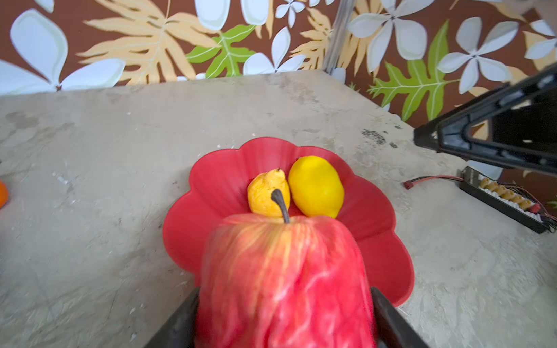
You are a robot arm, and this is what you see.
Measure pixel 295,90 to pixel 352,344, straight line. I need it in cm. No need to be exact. 60
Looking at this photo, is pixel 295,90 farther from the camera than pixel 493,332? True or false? True.
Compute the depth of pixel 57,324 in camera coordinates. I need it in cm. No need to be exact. 19
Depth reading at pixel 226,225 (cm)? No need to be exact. 8
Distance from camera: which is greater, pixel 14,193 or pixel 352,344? pixel 14,193
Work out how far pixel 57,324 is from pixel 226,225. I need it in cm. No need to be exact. 21
